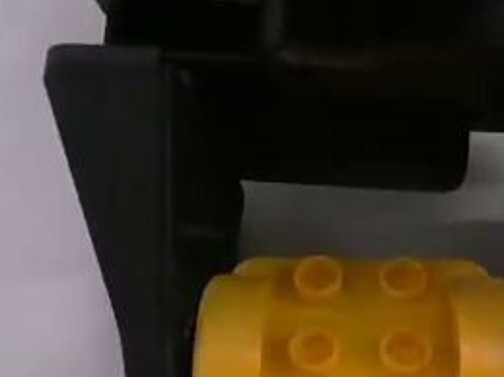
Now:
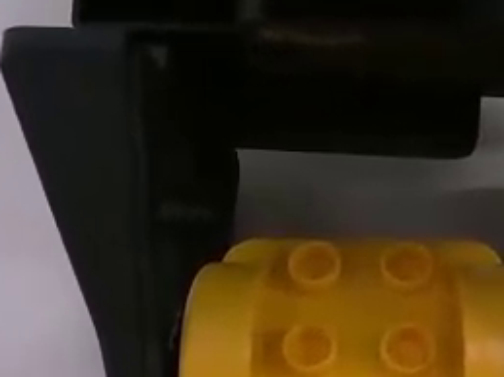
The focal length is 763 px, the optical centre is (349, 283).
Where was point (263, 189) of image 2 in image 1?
[266, 221]
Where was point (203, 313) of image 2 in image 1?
[214, 319]
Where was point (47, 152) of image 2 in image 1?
[81, 153]
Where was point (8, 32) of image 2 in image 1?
[52, 49]
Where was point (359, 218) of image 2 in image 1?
[356, 246]
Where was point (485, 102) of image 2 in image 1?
[473, 137]
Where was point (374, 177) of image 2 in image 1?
[370, 210]
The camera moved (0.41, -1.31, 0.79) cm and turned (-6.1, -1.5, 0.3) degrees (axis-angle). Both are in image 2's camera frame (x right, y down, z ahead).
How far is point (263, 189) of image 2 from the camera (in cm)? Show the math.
In image 1: (266, 221)
Lens distortion: small
With the camera's turn undone = (266, 221) rotated by (6.1, 1.5, -0.3) degrees = (285, 139)
Parallax in y = 139 - 189 = -50 px
Pixels from centre = 139 - 283 = -144 px
Depth = (focal length * move down - pixels from centre * move ahead) / parallax = (763 * (-1.31) - (-144) * 0.79) / (-50) = (-999.53 - (-113.76)) / (-50) = -885.77 / (-50) = 17.7 cm
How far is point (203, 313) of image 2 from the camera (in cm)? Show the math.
In image 1: (214, 319)
Lens distortion: small
With the camera's turn undone = (214, 319) rotated by (6.1, 1.5, -0.3) degrees = (234, 238)
Parallax in y = 238 - 313 = -75 px
Pixels from centre = 238 - 283 = -45 px
Depth = (focal length * move down - pixels from centre * move ahead) / parallax = (763 * (-1.31) - (-45) * 0.79) / (-75) = (-999.53 - (-35.55)) / (-75) = -963.98 / (-75) = 12.9 cm
